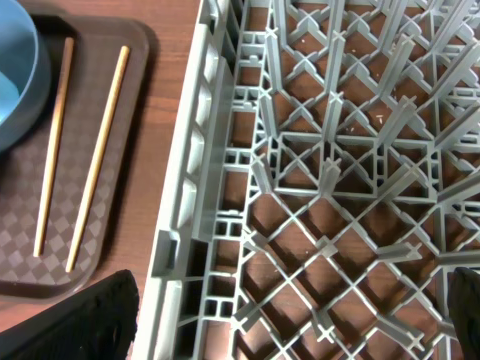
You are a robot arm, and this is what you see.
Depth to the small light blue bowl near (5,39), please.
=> 0.35 metres
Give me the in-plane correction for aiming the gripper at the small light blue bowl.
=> left 0.31 metres / up 0.06 metres
